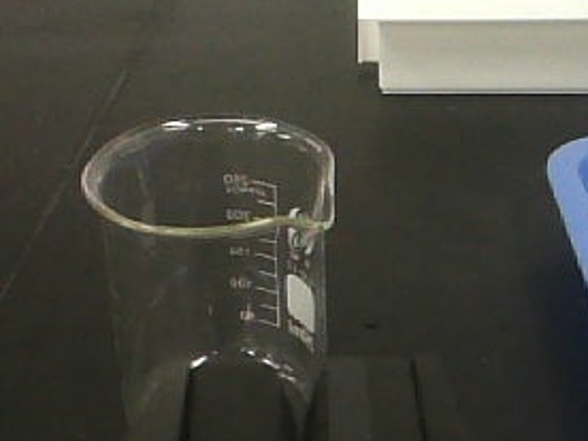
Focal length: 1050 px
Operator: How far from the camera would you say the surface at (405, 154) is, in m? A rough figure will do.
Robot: 0.54
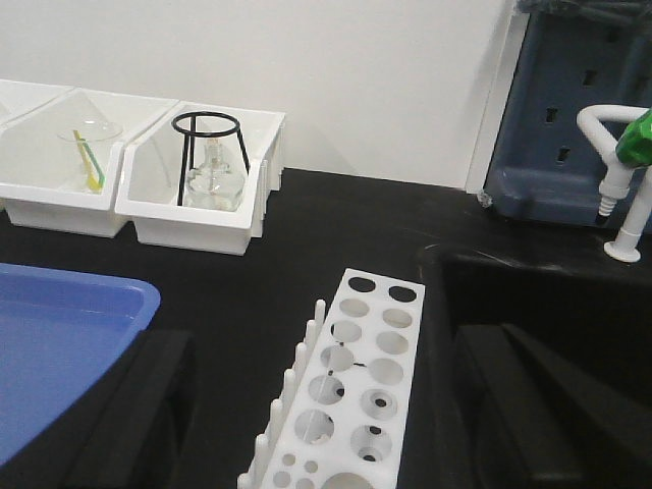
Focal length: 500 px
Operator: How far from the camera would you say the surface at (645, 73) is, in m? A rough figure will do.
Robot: 0.67
